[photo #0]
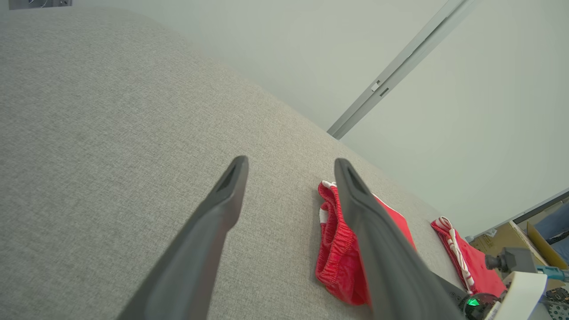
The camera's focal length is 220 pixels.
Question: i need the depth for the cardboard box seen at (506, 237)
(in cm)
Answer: around 94.8 centimeters

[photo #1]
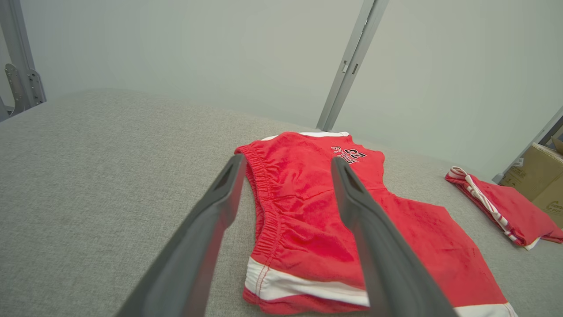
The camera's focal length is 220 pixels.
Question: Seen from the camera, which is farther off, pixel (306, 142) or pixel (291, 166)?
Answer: pixel (306, 142)

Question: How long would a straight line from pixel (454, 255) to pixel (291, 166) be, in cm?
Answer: around 22.0 centimeters

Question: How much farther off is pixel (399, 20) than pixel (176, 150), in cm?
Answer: around 33.0 centimeters

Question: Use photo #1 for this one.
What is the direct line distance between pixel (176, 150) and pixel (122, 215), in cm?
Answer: around 10.8 centimeters

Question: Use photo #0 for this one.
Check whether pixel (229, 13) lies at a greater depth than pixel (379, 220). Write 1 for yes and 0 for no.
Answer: 1

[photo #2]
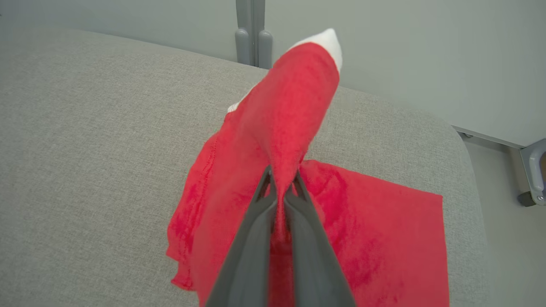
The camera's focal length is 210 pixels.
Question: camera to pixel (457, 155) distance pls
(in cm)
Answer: around 28.4 centimeters

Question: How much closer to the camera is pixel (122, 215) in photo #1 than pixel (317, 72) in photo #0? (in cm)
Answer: 48.1 centimeters

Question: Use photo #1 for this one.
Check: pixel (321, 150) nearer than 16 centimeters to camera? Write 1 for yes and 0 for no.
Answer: 0

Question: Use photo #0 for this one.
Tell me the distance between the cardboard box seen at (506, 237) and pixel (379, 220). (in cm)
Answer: around 136.8 centimeters

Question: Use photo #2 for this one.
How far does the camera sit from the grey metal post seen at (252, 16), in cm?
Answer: around 47.9 centimeters

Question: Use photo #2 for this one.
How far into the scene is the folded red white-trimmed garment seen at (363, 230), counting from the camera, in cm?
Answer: around 19.1 centimeters

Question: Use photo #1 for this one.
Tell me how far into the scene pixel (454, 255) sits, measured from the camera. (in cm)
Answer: around 24.8 centimeters

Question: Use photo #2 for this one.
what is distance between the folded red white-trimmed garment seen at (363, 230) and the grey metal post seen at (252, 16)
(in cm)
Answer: around 49.8 centimeters

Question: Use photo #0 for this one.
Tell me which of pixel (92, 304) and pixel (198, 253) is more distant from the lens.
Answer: pixel (92, 304)

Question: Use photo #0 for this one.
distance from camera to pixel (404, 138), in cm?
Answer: around 78.1 centimeters

